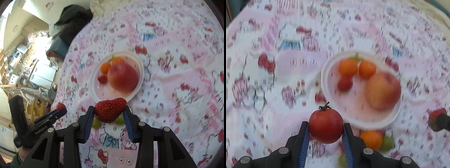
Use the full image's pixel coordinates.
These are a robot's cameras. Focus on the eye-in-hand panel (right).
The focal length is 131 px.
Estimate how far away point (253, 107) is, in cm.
22.1
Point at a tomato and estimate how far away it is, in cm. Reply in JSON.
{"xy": [325, 126], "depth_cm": 10.7}
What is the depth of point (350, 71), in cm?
28.0
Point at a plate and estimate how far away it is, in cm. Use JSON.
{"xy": [329, 89], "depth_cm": 26.4}
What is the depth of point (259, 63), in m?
0.25
